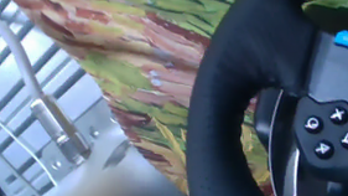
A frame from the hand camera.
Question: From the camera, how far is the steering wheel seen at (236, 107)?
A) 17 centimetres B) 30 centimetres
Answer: B)

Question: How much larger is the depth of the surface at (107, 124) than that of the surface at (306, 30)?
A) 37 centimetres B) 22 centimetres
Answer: A)

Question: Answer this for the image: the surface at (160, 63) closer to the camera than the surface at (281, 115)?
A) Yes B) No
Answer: B)

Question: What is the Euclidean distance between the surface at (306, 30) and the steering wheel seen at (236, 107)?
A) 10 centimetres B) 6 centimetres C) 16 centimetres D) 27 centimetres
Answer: B)

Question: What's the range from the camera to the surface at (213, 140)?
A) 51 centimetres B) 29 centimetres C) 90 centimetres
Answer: B)

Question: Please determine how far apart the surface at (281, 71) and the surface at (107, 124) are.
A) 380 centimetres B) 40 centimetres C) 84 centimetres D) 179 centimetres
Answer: B)

